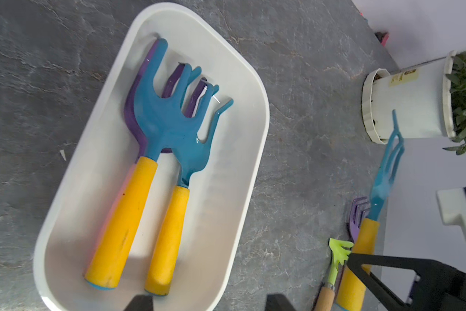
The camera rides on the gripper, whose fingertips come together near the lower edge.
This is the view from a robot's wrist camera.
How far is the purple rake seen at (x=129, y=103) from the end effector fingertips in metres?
roughly 0.175 m
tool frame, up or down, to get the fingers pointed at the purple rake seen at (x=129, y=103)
It's up.
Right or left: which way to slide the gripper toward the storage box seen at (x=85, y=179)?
Going by the photo, left.
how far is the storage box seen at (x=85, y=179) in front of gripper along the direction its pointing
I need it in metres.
0.133 m or so.
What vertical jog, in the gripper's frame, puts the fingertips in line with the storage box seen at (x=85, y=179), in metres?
It's 0.022 m down in the gripper's frame.
